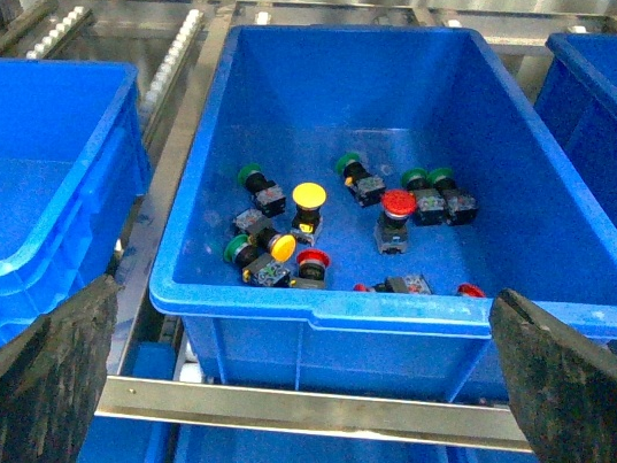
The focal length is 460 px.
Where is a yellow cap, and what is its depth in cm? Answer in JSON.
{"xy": [309, 195], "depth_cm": 55.9}
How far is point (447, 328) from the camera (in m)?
0.31
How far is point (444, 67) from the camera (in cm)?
68.9
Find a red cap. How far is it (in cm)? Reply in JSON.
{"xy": [399, 201], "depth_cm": 54.3}
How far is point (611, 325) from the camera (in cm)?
29.5
